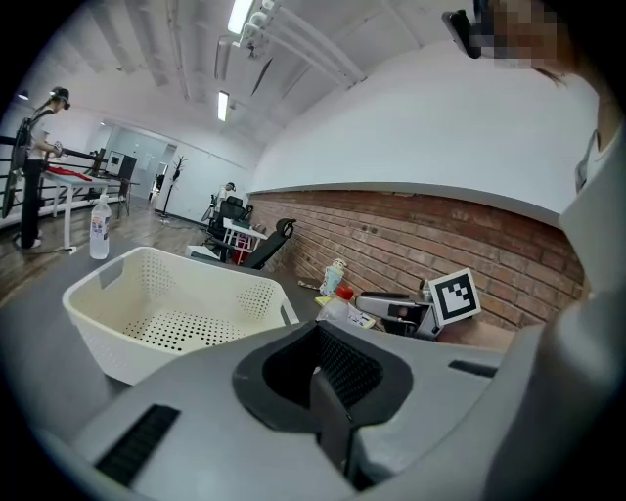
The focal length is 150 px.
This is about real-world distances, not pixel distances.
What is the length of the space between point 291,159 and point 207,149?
3.63 metres

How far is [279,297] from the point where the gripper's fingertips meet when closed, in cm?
26.9

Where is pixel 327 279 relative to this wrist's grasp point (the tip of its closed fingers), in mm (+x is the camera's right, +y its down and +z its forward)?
(66, 117, 697)

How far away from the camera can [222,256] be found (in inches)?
54.25

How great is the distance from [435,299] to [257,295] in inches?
15.28

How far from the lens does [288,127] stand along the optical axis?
8.772ft

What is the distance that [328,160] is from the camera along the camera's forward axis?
3.598ft

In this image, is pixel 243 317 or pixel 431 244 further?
pixel 431 244

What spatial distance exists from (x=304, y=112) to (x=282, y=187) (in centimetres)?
181.4

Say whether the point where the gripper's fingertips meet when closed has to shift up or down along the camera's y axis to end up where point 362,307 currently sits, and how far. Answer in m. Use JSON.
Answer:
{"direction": "down", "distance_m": 0.049}

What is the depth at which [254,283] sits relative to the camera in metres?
0.37

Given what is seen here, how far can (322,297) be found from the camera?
0.74 meters

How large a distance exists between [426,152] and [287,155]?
2.00 metres

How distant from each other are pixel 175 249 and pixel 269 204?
1.79 metres

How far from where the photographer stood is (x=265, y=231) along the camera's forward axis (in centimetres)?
219.4

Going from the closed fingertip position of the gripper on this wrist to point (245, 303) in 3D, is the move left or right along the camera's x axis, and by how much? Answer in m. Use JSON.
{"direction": "left", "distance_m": 0.193}

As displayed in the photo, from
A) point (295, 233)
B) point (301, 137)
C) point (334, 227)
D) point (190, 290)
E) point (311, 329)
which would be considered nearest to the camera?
point (311, 329)

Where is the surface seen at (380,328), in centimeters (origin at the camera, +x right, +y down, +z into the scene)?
(31.7, 38.2, 62.6)

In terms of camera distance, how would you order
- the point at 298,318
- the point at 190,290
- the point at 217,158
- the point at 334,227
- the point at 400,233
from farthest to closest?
the point at 217,158, the point at 334,227, the point at 400,233, the point at 298,318, the point at 190,290

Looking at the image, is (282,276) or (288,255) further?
(288,255)

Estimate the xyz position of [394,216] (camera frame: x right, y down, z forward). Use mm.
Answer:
(432, -171, 726)

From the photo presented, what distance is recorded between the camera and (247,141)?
12.451ft

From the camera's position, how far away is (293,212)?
1.62 meters

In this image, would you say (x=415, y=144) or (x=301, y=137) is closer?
(x=415, y=144)

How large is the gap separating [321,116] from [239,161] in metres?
3.54

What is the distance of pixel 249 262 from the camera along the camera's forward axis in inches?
47.13

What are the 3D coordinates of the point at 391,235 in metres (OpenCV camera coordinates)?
(0.406, -0.069, 0.718)
